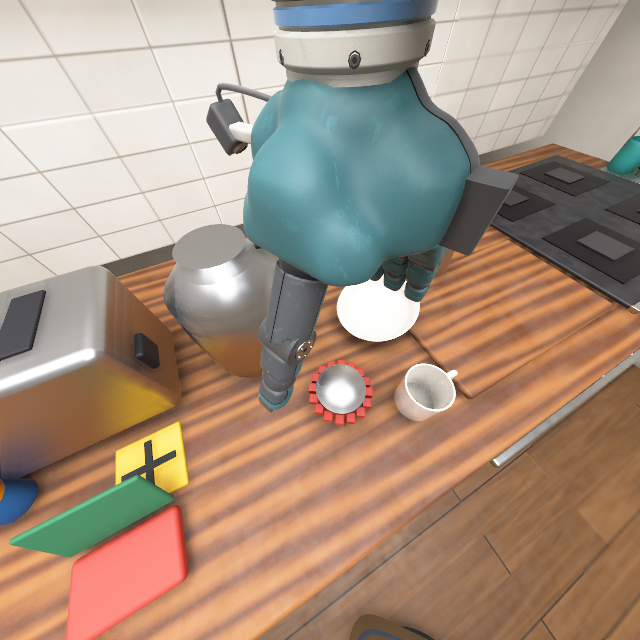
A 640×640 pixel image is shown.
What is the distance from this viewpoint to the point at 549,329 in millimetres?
515

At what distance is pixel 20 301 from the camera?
321 mm

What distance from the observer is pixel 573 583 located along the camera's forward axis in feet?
3.00

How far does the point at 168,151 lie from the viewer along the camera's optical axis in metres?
0.57

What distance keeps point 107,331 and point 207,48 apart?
0.62 m

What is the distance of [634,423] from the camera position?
1.24 m

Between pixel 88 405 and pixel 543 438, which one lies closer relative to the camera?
pixel 88 405

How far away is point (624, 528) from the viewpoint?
1002 millimetres

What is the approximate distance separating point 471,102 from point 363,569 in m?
1.89

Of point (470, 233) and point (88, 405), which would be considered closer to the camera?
point (470, 233)

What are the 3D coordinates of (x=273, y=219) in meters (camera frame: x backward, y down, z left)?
(-0.101, -0.044, 0.021)

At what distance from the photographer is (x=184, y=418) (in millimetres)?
441

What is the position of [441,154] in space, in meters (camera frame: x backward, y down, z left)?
(-0.086, -0.062, -0.045)

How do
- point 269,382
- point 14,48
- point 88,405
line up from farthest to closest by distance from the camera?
point 14,48, point 88,405, point 269,382

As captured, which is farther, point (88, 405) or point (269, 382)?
point (88, 405)

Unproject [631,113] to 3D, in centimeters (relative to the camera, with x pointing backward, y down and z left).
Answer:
(-110.2, -99.1, -149.5)

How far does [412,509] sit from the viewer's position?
0.36m

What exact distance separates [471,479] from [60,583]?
1414mm

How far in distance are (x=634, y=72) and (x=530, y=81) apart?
25.72 inches

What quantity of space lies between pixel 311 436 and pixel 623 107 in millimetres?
2061

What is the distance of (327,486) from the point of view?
37.5 centimetres

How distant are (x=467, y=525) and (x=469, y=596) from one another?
22.0 cm

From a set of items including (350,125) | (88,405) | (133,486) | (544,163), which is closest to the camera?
(350,125)
